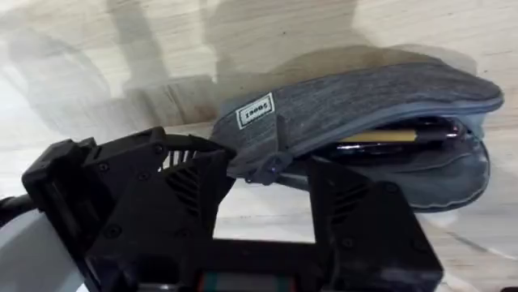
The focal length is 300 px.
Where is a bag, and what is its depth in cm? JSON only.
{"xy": [278, 124], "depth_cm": 22.6}
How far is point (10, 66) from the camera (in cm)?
29.7
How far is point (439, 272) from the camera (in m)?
0.102
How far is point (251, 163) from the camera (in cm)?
22.2
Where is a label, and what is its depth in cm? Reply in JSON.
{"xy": [256, 109], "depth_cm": 24.9}
